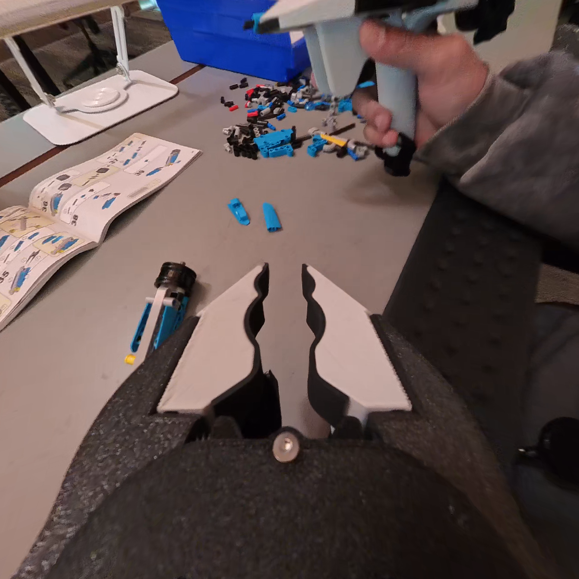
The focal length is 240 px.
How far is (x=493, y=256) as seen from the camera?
209 mm

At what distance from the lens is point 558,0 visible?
59.7 cm

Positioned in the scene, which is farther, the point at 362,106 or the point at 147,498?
the point at 362,106

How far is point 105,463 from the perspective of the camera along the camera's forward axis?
0.052m

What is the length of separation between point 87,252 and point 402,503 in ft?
1.085

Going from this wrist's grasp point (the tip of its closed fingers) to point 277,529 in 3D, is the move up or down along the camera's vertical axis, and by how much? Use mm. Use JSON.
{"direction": "down", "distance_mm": 55}

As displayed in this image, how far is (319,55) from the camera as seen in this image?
203mm

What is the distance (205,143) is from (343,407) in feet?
1.316

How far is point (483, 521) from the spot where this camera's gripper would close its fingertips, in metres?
0.128

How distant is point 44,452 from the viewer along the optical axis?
6.69 inches

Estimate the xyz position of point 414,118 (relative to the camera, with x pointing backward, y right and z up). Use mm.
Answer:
(-225, 116, 159)

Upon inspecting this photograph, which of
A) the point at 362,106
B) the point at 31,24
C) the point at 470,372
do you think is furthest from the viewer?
the point at 31,24

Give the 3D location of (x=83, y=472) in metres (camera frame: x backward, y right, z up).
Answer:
(-0.051, -0.043, -0.038)

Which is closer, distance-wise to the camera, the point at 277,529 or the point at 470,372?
the point at 277,529

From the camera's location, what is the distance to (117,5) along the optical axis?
1.055 ft

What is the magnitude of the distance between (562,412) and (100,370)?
32.8 centimetres

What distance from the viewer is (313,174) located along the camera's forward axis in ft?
1.010

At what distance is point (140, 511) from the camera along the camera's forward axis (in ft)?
0.140

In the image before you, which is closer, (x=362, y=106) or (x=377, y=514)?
(x=377, y=514)

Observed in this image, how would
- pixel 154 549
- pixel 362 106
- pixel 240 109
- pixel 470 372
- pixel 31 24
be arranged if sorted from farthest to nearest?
1. pixel 240 109
2. pixel 31 24
3. pixel 362 106
4. pixel 470 372
5. pixel 154 549

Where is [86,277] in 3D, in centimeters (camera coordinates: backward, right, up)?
(-24.3, -20.4, 1.2)

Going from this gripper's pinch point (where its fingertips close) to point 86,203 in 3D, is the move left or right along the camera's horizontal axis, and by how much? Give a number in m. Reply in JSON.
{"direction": "left", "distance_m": 0.231}

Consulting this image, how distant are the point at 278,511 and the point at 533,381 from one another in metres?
0.216

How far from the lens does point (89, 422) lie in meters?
0.178

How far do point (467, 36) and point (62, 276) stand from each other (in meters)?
0.816

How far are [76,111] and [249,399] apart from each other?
0.586m

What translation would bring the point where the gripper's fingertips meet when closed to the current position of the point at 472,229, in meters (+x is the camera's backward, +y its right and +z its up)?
(-0.072, 0.170, 0.041)
